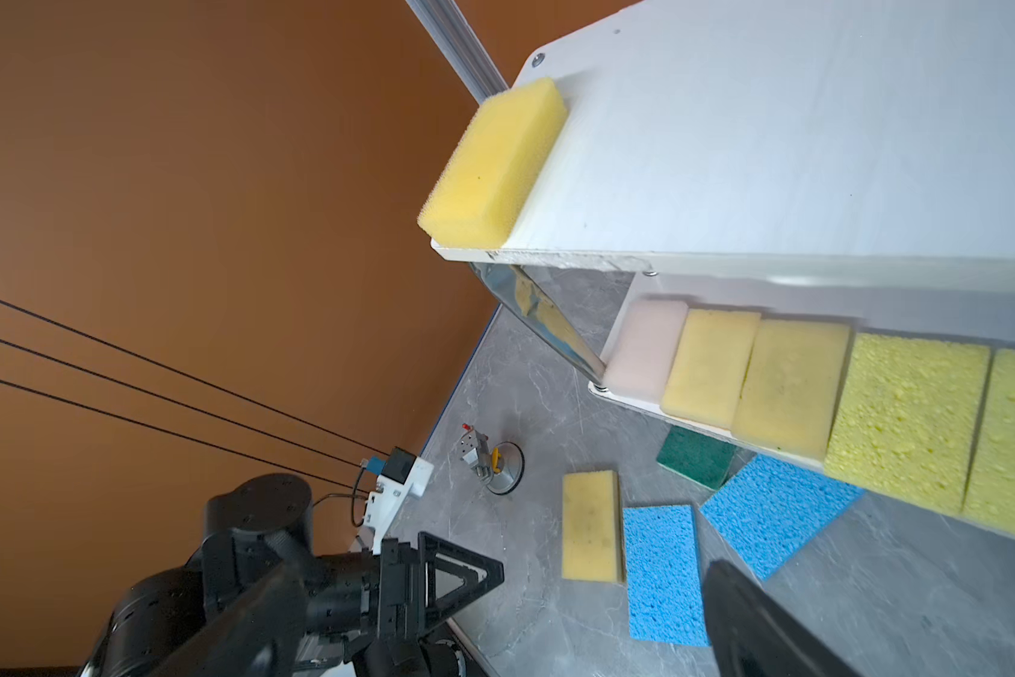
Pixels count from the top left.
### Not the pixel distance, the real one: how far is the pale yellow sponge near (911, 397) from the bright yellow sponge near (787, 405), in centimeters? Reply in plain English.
Between the pale yellow sponge near (911, 397) and the bright yellow sponge near (787, 405), the distance is 8.0 centimeters.

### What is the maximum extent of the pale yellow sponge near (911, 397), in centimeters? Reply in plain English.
The longest measurement of the pale yellow sponge near (911, 397) is around 12.0 centimeters.

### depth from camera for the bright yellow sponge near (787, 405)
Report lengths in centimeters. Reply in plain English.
Along the camera's viewing axis, the bright yellow sponge near (787, 405) is 35.9 centimeters out.

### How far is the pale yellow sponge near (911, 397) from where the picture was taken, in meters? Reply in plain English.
Relative to the camera, the pale yellow sponge near (911, 397) sits at a depth of 0.314 meters.

